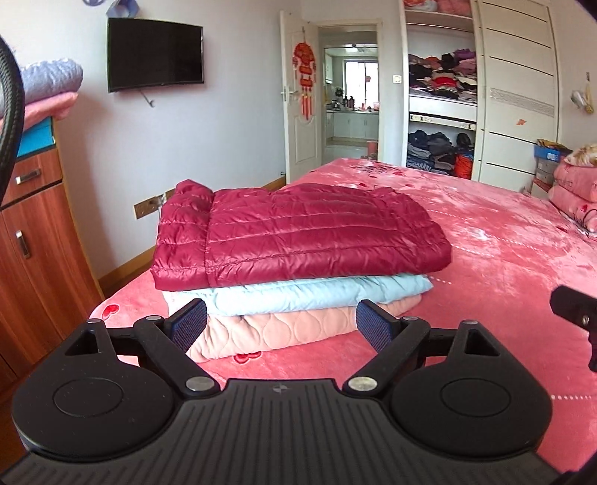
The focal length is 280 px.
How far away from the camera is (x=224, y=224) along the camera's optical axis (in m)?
0.381

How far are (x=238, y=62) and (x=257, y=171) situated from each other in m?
0.912

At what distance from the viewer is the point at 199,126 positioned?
1.631m

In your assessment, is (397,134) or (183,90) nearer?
(183,90)

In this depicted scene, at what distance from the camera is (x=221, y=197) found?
473mm

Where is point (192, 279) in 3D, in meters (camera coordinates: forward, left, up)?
(0.323, 0.111, -0.052)

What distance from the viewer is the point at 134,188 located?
132.1 cm

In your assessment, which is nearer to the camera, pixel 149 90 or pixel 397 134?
pixel 149 90

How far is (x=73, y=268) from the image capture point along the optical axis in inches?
33.00

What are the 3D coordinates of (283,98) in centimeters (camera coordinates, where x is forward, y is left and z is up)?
(226.9, 0.7, 123.7)

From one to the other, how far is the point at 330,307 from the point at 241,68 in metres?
2.006

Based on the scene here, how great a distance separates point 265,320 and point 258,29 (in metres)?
2.340

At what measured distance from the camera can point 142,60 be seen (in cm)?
105.3

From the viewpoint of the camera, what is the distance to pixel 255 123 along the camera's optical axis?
2.087 metres

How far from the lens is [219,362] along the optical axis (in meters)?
0.344

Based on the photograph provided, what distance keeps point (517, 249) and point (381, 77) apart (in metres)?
2.063

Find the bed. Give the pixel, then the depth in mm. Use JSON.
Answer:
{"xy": [485, 269], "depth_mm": 620}

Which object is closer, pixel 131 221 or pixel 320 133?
pixel 131 221
